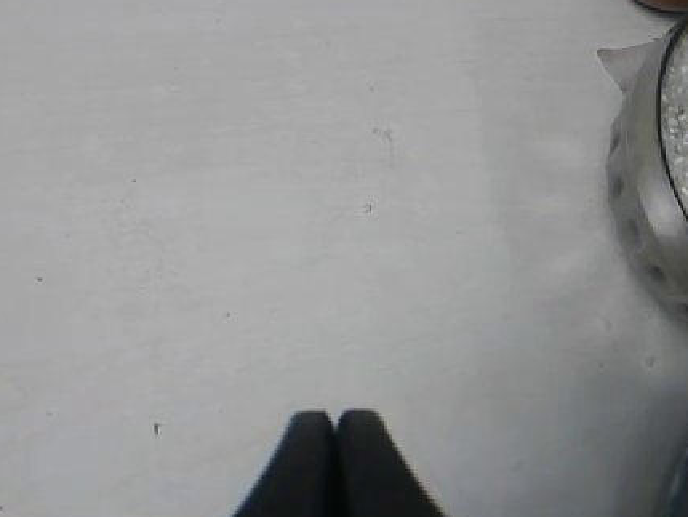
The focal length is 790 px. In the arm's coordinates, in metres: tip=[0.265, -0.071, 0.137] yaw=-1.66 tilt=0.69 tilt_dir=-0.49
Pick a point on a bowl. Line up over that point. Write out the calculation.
Bowl: pixel (650, 234)
Where the gripper would land: (192, 475)
Error right in the picture ≈ 0.147 m
Error up in the picture ≈ 0.081 m
Picture right, in the arm's axes = (cos(yaw), sin(yaw)) = (cos(-1.66), sin(-1.66)) = (-0.089, -0.996)
Picture up, in the arm's axes = (-sin(yaw), cos(yaw)) = (0.996, -0.089)
Move = error right × picture right + error up × picture up = 0.147 × (-0.089, -0.996) + 0.081 × (0.996, -0.089) = (0.068, -0.154) m
Goal = tip + move = (0.265, -0.071) + (0.068, -0.154) = (0.333, -0.225) m
Distance to move = √(0.068² + (-0.154)²) = 0.168 m
Lined up already (within 0.02 m)? 0.168 ≥ 0.02, so no
